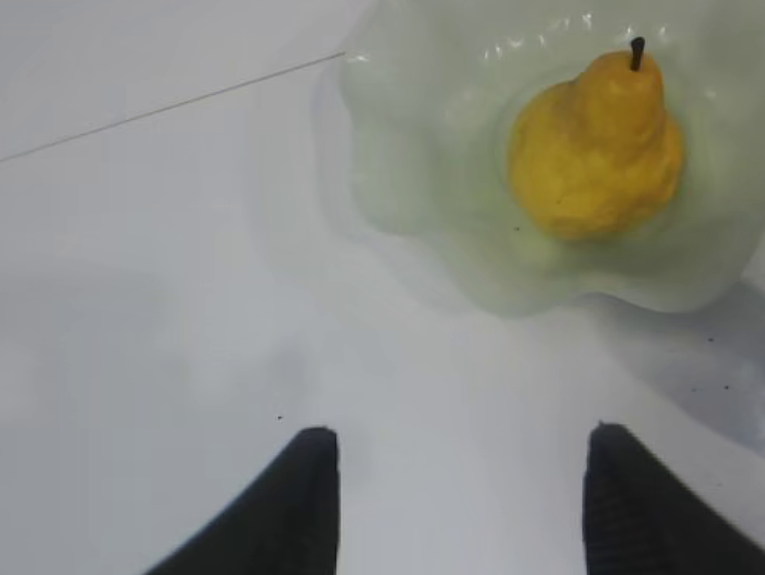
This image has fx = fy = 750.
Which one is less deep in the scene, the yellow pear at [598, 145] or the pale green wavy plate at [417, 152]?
The yellow pear.
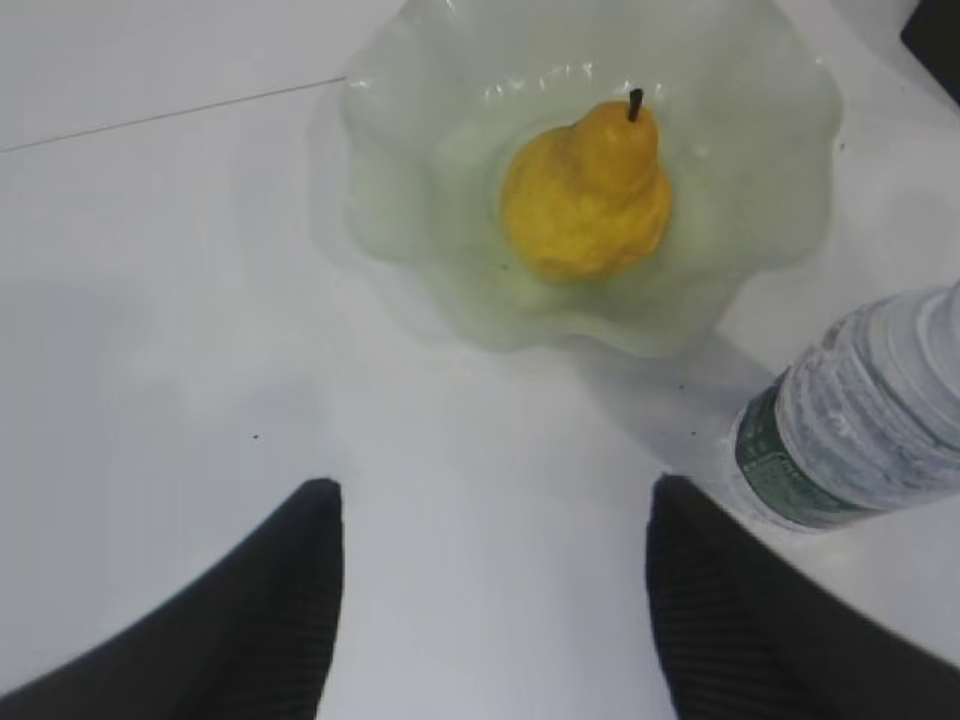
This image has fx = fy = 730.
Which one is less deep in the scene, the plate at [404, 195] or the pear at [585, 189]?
The pear.
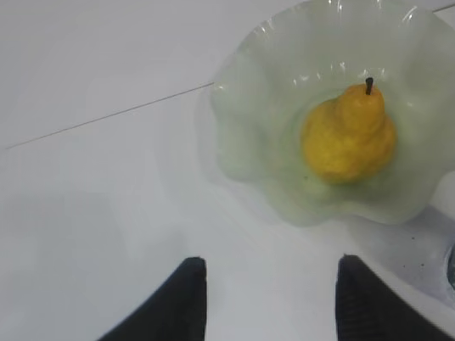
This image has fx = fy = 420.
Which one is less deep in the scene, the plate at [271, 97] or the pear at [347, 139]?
The pear.
